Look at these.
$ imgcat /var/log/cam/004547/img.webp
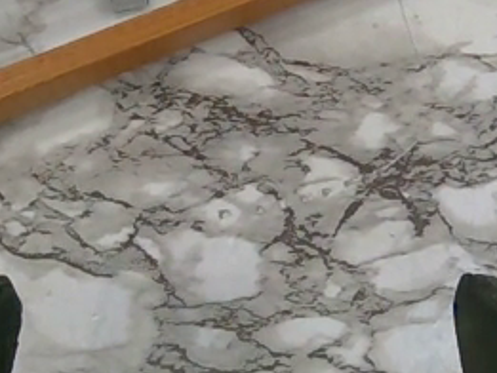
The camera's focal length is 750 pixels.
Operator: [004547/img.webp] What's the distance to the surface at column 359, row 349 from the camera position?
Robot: 8.7in
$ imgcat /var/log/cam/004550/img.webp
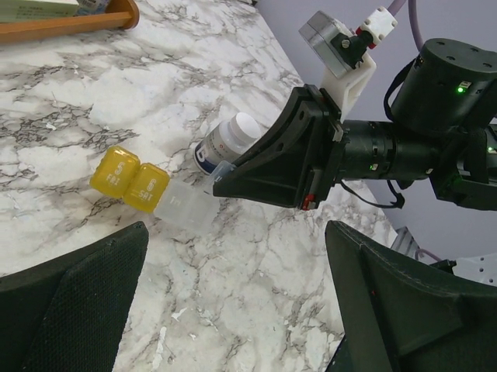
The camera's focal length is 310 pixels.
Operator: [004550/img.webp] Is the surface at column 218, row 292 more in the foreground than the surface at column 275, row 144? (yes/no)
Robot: No
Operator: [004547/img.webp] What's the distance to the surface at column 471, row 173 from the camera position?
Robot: 9.6in
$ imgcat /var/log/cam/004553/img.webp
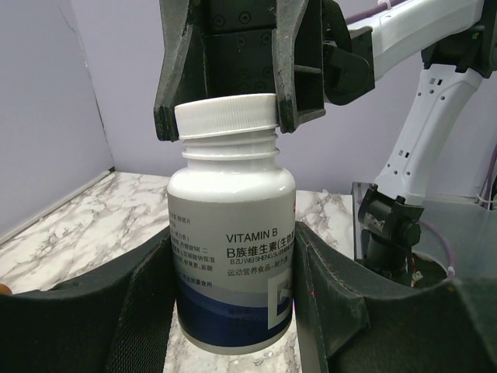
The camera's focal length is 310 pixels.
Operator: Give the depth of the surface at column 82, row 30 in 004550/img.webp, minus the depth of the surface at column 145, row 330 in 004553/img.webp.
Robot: 10.4in
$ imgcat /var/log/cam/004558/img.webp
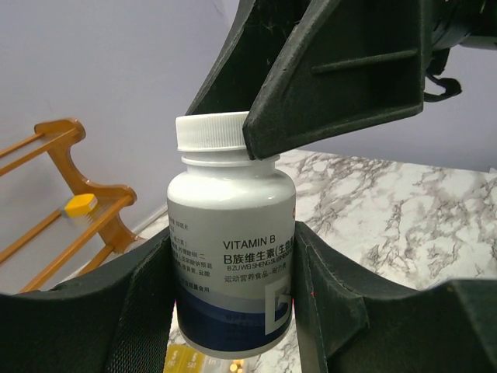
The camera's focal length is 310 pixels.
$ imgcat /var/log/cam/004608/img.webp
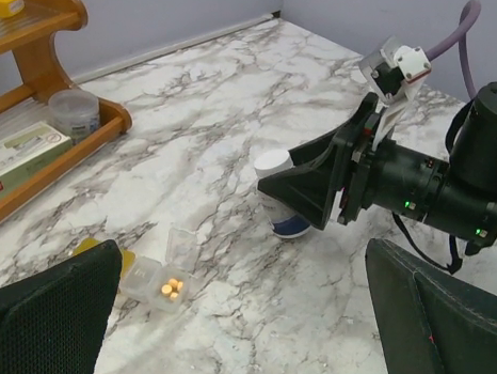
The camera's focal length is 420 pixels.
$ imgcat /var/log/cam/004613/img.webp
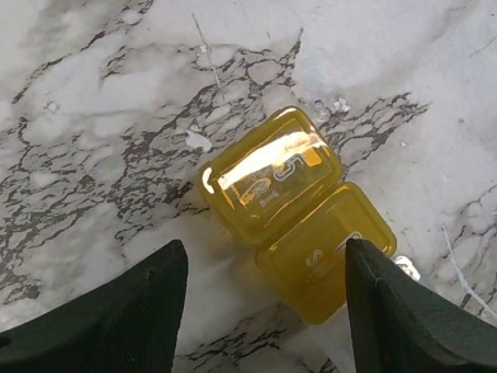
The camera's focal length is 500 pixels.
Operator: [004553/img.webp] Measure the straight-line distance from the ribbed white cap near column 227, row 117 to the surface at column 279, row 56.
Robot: 1.4in
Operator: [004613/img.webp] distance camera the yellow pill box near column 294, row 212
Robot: 5.8in
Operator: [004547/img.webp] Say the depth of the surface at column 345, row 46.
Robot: 10.3in
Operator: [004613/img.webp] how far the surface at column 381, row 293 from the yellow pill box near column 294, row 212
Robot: 2.1in
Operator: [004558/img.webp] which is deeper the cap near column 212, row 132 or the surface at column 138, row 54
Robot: The surface at column 138, row 54
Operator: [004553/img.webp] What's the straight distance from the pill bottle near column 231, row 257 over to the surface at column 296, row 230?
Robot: 1.4in
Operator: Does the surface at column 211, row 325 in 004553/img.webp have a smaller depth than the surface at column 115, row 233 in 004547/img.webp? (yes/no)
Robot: Yes
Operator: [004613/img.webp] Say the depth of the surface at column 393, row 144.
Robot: 7.3in
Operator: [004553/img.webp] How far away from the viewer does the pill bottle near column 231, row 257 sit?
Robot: 4.1in
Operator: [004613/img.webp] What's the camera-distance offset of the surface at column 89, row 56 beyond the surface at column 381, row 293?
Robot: 2.6in
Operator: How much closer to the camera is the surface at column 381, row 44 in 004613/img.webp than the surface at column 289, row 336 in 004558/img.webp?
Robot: 9.3in
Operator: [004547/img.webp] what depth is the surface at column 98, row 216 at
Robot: 9.3in
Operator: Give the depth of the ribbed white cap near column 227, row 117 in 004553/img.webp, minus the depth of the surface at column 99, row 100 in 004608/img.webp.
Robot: -18.7in
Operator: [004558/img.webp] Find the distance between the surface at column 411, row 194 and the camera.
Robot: 24.7in
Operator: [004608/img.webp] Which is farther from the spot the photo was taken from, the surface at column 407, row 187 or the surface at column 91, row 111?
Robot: The surface at column 91, row 111
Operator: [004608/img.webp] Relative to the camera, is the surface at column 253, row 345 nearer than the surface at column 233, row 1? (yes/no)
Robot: Yes
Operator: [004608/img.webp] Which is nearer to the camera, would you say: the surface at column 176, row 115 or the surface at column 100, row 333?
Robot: The surface at column 100, row 333
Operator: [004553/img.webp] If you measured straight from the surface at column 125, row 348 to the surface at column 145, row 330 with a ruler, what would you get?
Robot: 0.6in
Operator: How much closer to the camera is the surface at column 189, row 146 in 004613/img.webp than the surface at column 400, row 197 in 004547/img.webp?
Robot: 2.9in
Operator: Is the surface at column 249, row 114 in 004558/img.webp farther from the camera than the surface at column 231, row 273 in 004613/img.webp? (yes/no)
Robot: No
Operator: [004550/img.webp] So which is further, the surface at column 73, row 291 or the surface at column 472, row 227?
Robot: The surface at column 472, row 227
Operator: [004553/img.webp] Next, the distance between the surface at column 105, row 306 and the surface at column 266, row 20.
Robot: 6.3in
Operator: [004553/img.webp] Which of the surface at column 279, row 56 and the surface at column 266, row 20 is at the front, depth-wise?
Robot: The surface at column 279, row 56
